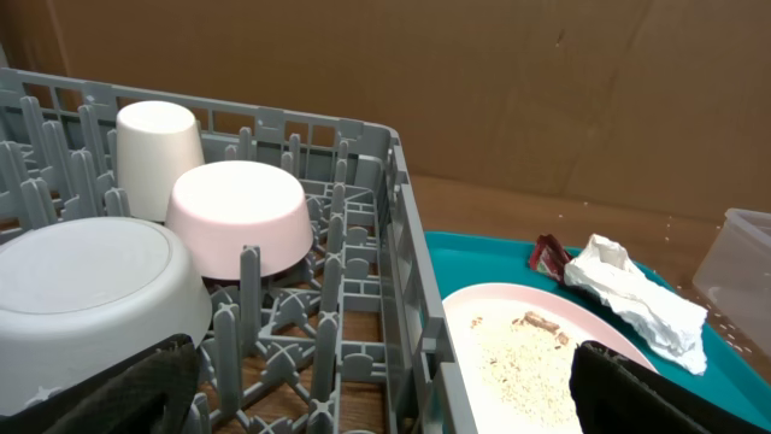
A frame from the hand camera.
1. Robot, how far are your fingertips from the teal tray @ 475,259? (in cm)
Measured at the fingertips, my distance to the teal tray is 36.1 centimeters.
2. Robot, how far are your fingertips from the bowl @ 236,203? (in cm)
Measured at the fingertips, my distance to the bowl @ 236,203 is 22.1 centimeters.
3. Robot, how far are your fingertips from the white cup @ 159,139? (in cm)
Measured at the fingertips, my distance to the white cup @ 159,139 is 29.7 centimeters.
4. Robot, how far are your fingertips from the napkin @ 663,315? (in cm)
Measured at the fingertips, my distance to the napkin @ 663,315 is 37.8 centimeters.
5. Robot, how far are your fingertips from the plate @ 488,297? (in cm)
Measured at the fingertips, my distance to the plate @ 488,297 is 27.5 centimeters.
